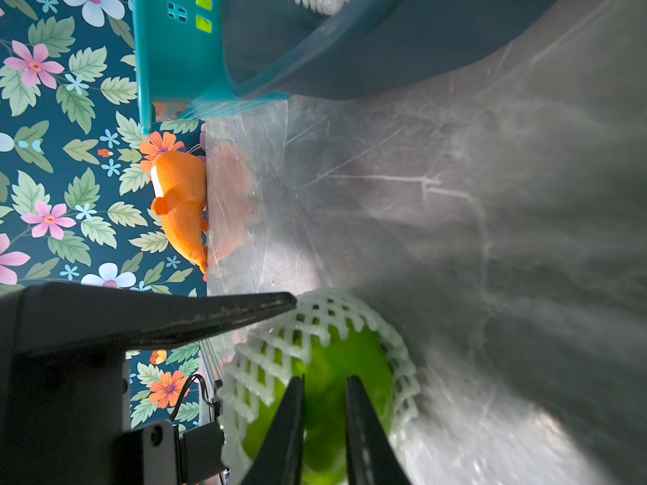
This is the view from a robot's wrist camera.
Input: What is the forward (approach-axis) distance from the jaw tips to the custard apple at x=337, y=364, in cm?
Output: 0.7
